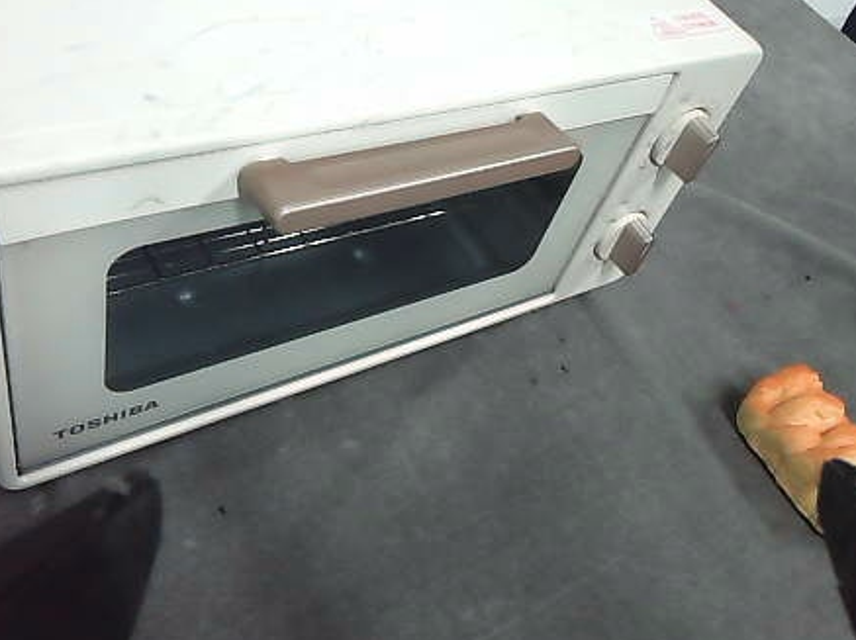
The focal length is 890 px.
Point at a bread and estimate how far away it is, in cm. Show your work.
Position in the image: (808, 427)
Opposite edges: (774, 479), (851, 418)
Apparent size = √((851 − 774)² + (479 − 418)²) = 98 px
Real size ≈ 5.6 cm
Depth = focal length × real size / apparent size = 890 × 5.6 / 98 = 50.9 cm
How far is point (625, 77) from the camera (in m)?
0.383
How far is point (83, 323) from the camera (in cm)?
31.2
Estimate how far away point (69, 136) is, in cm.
25.7
